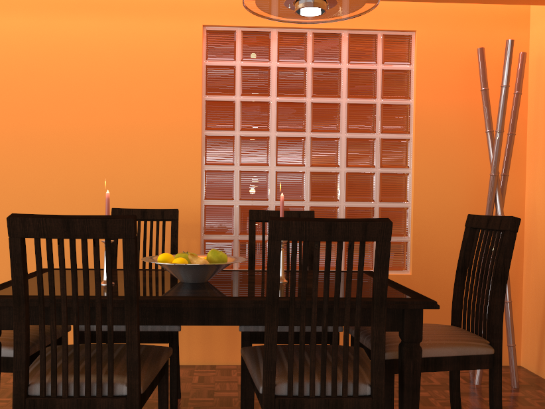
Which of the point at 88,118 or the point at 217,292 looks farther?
the point at 88,118

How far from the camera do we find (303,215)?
2.50 m

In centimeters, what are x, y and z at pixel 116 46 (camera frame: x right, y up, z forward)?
(-78, 79, 292)

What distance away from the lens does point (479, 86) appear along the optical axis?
3.07 meters

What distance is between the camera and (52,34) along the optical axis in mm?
2896

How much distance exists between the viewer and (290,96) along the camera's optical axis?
3.00 metres

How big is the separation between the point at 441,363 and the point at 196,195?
5.12 feet

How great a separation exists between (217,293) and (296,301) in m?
0.23

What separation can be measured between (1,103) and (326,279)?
2218 mm

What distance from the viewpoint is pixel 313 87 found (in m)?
3.02

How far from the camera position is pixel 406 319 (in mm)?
1600

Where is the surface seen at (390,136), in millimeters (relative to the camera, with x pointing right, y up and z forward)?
(601, 345, 3041)

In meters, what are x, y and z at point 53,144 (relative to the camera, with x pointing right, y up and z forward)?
(-1.09, 0.30, 2.90)

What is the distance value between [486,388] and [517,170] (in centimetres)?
112

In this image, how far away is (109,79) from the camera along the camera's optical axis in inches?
115

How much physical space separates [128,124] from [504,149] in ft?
6.30

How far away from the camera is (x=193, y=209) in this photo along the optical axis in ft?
9.69

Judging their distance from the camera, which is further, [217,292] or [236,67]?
[236,67]

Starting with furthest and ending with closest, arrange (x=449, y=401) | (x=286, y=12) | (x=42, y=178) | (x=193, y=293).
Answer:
(x=42, y=178) > (x=449, y=401) > (x=286, y=12) > (x=193, y=293)

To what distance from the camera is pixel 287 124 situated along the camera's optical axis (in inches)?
118

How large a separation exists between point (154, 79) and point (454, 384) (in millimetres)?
1957

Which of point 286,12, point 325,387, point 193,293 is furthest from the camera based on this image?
point 286,12

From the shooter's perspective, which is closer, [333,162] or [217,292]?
[217,292]
